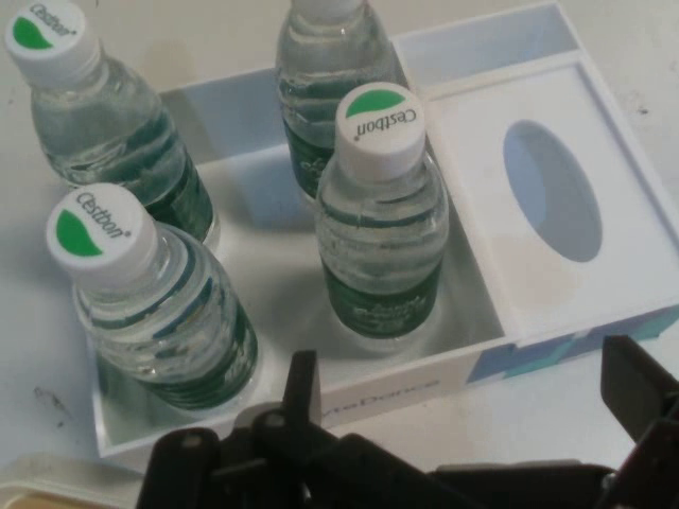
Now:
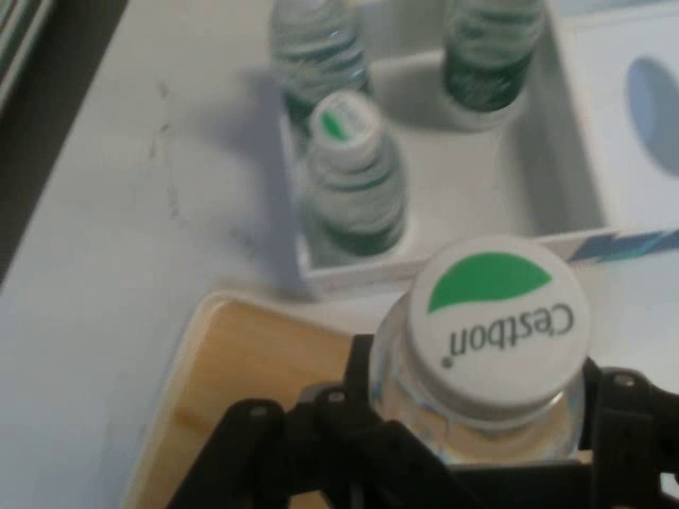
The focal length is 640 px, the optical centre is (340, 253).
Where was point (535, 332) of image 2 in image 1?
out of view
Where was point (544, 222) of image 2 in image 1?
[436, 333]
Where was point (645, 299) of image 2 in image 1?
[571, 419]
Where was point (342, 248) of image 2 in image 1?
[167, 402]
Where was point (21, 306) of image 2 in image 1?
out of view
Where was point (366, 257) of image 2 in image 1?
[204, 409]
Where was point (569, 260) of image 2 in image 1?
[469, 380]
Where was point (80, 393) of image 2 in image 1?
out of view
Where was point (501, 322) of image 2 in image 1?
out of view
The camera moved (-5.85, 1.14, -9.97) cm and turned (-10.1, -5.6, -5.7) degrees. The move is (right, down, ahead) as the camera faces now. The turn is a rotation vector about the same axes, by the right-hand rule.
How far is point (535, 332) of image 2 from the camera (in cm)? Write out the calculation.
Same point in image 1: out of view, so can't triangulate
Depth: about 12.3 cm
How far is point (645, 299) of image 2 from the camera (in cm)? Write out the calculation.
Same point in image 1: (571, 419)
Lens distortion: small
With the camera's turn undone = (571, 419) rotated by (10.1, 5.6, 5.7) degrees = (623, 332)
Shift in y = 332 - 299 = 33 px
Pixels from centre = 332 - 253 = 79 px
Depth = (focal length * move down - pixels from centre * move ahead) / shift = (640 * 1.14 - 79 * (-9.97)) / 33 = (729.6 - (-787.63)) / 33 = 1517.23 / 33 = 46.0 cm
